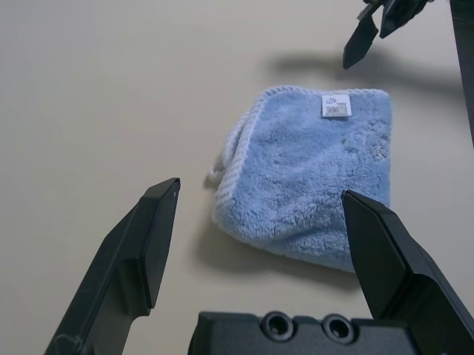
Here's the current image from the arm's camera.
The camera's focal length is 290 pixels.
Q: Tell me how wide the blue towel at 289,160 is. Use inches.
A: 6 in
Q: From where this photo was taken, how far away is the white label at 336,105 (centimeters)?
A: 27 cm
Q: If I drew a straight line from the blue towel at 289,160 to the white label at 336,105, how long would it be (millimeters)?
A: 80 mm
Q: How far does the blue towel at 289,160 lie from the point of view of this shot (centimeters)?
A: 24 cm
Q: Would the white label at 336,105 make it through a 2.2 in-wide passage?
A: yes
